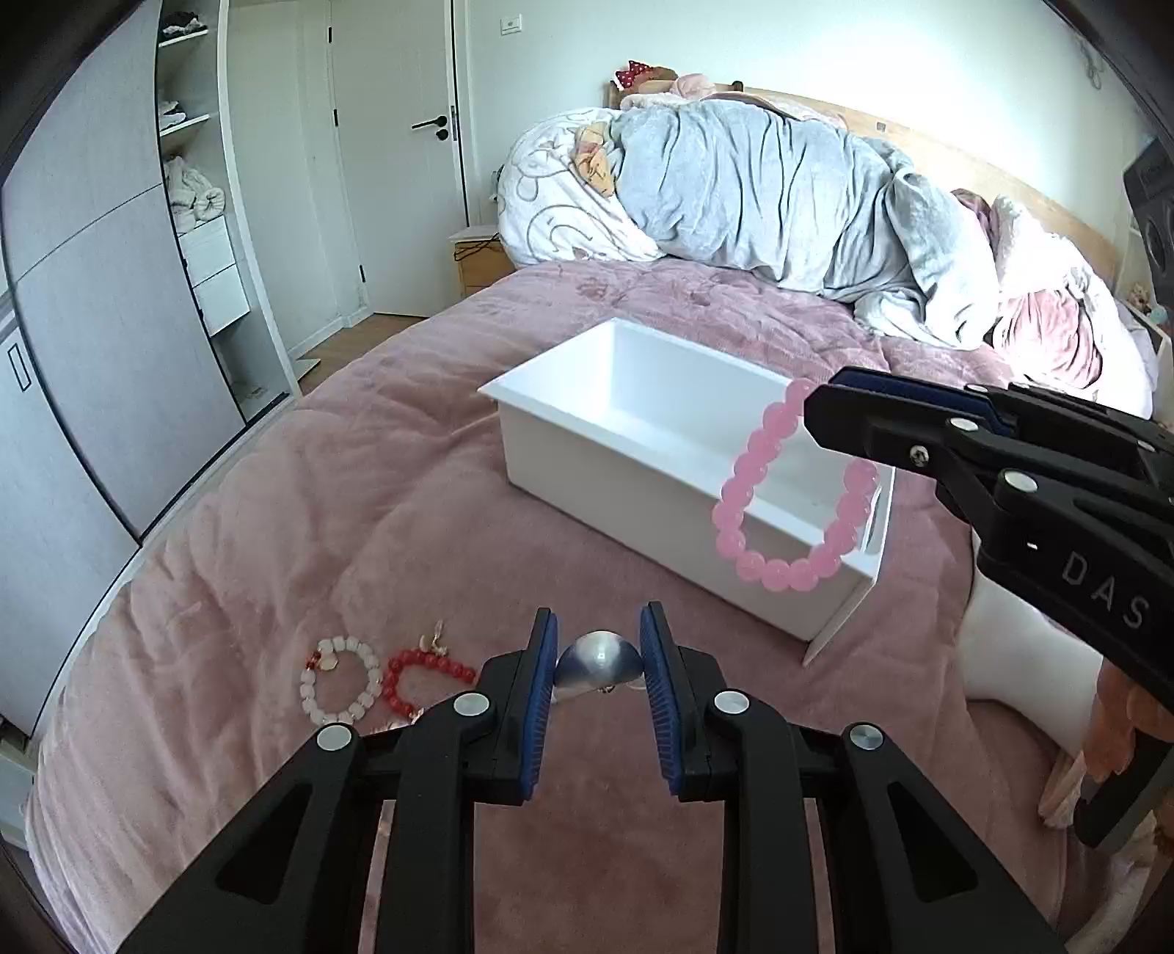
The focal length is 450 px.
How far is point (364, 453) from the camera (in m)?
0.38
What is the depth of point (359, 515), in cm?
34.8
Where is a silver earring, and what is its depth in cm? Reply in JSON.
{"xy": [599, 665], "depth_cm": 10.9}
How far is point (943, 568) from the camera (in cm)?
30.6
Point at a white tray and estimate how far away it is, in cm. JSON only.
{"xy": [588, 441], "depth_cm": 28.0}
